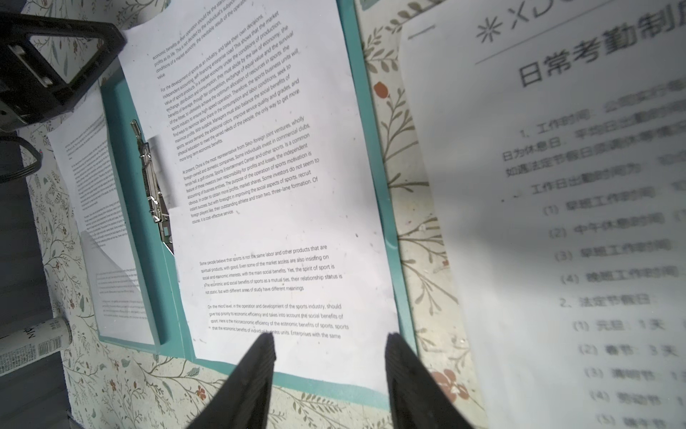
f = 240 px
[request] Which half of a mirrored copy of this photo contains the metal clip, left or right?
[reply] right
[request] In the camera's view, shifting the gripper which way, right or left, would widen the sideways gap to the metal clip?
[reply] right
